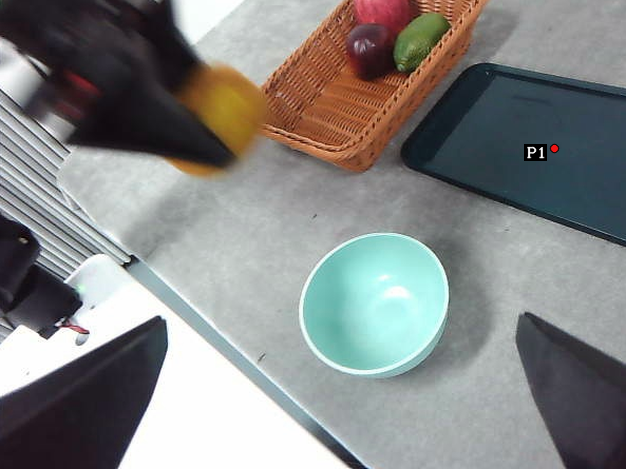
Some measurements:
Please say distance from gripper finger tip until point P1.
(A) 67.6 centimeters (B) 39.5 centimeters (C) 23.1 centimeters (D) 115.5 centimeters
(B) 39.5 centimeters

